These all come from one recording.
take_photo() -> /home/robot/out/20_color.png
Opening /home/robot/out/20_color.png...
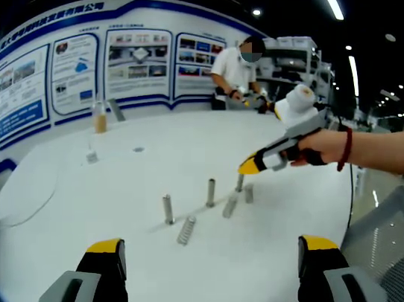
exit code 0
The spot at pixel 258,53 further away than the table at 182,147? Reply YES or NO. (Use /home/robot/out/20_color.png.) YES
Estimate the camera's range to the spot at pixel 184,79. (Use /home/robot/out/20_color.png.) 228.9 cm
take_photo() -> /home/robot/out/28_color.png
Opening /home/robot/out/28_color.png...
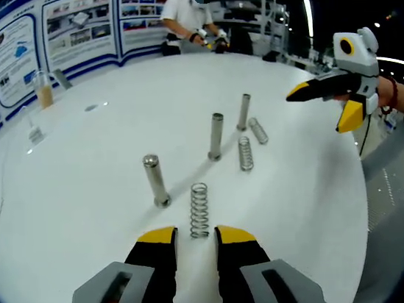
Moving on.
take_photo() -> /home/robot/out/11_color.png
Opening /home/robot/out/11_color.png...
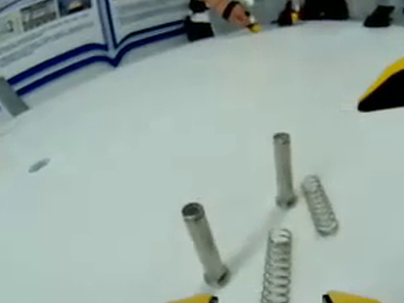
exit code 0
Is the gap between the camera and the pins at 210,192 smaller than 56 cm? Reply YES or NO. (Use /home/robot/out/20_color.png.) YES
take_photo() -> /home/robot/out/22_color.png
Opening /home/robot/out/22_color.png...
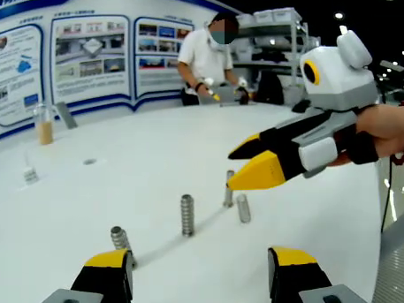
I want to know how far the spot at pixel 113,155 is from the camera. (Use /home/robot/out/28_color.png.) 19.2 cm
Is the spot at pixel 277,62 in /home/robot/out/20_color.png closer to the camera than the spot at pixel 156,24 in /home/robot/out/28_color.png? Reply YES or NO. NO
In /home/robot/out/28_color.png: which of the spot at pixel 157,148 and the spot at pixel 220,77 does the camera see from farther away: the spot at pixel 220,77
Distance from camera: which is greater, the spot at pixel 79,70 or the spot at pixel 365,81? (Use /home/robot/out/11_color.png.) the spot at pixel 79,70
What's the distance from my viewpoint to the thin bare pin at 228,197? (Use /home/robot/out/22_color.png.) 27.1 cm
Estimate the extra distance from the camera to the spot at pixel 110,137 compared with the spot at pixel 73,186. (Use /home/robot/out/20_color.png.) 35.8 cm
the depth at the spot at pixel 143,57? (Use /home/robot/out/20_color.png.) 179.6 cm
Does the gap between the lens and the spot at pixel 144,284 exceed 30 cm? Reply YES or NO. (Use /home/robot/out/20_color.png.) NO
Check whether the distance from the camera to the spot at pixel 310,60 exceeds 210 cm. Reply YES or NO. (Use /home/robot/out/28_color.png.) YES
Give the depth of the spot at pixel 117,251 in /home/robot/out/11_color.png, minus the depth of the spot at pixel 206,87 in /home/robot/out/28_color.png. -19.5 cm
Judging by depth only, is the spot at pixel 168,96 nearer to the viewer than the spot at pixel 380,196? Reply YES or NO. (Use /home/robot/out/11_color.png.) NO
